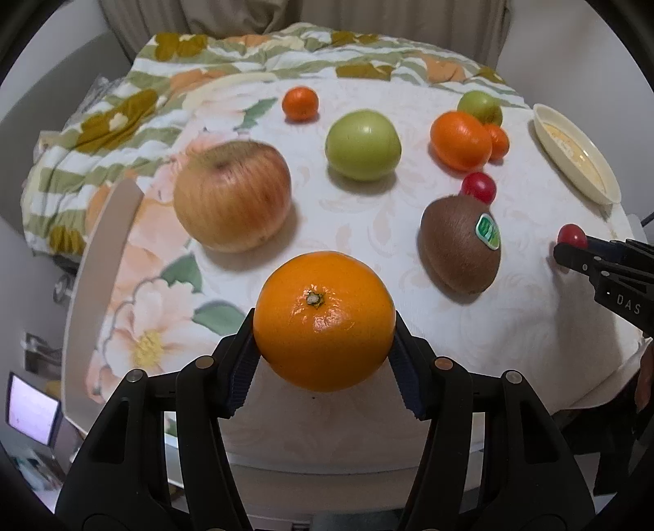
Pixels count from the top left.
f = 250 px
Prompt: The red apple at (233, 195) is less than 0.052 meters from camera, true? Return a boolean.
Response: False

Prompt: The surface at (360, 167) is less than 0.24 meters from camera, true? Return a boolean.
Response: True

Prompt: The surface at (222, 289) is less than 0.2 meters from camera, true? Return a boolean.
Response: True

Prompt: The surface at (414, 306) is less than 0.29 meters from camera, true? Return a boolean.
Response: True

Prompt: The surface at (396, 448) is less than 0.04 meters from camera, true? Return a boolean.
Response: False

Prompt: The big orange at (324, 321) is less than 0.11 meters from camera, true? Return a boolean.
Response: True

